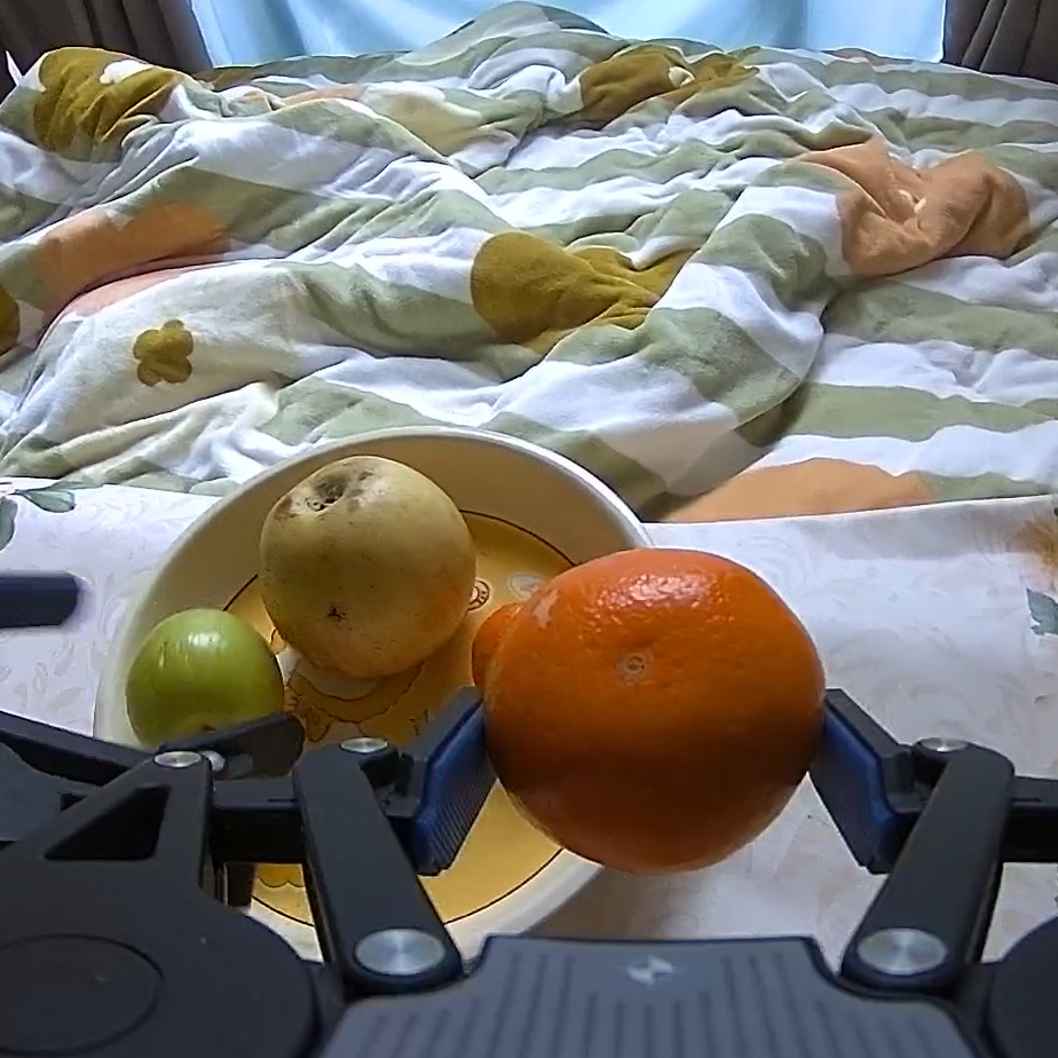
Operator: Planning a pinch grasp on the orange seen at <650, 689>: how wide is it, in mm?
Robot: 48 millimeters
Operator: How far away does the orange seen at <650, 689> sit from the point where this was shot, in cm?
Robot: 11.1 centimeters
